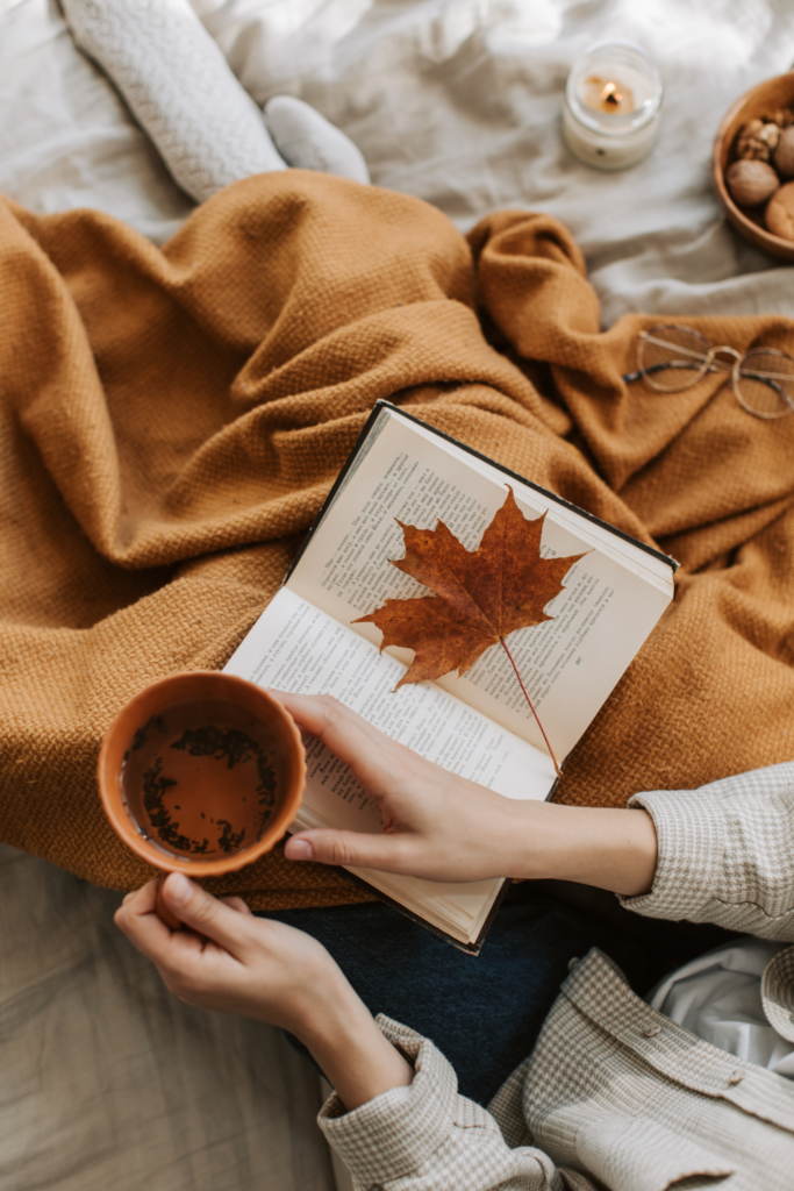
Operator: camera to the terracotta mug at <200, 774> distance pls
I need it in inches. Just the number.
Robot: 17.0
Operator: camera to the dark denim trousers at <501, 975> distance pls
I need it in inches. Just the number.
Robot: 20.9
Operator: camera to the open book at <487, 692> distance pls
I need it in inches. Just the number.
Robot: 19.6
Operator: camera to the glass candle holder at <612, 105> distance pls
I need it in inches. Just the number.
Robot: 25.3
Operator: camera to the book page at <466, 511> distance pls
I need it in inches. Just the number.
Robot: 19.6
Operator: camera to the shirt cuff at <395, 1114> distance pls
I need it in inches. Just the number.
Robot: 17.4
